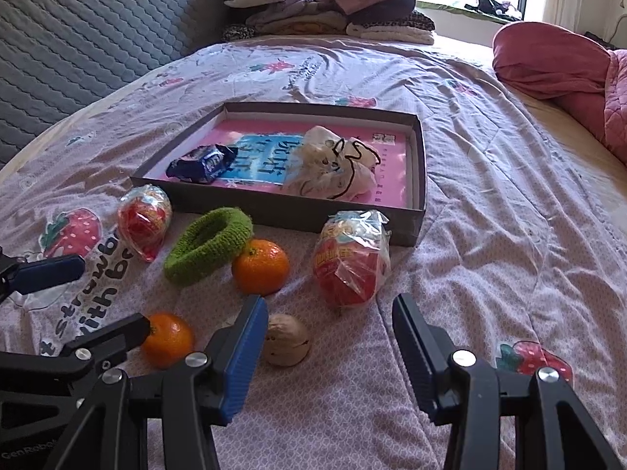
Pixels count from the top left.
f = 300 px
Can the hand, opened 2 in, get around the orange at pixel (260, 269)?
yes
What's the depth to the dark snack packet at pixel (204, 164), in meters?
approximately 0.285 m
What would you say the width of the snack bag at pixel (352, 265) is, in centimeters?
approximately 4.8 cm
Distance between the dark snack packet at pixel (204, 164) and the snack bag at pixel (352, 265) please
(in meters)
approximately 0.201 m
